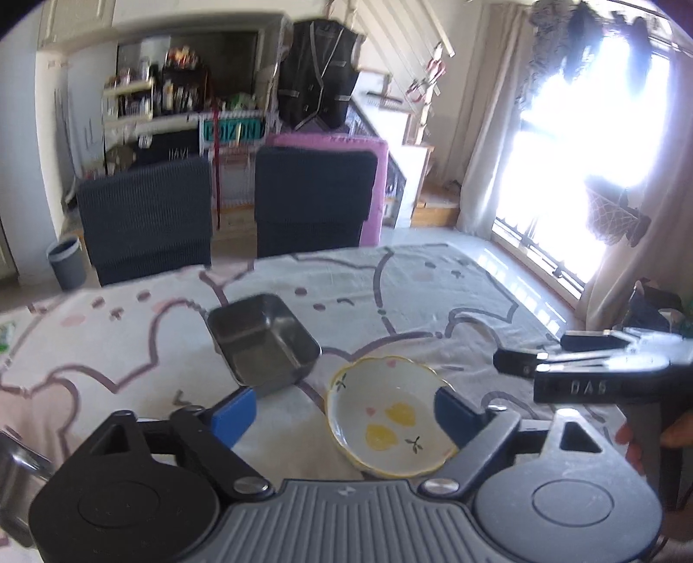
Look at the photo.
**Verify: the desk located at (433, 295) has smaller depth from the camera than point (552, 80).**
Yes

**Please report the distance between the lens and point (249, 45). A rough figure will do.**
1.5 m

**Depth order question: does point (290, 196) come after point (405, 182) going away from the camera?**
No

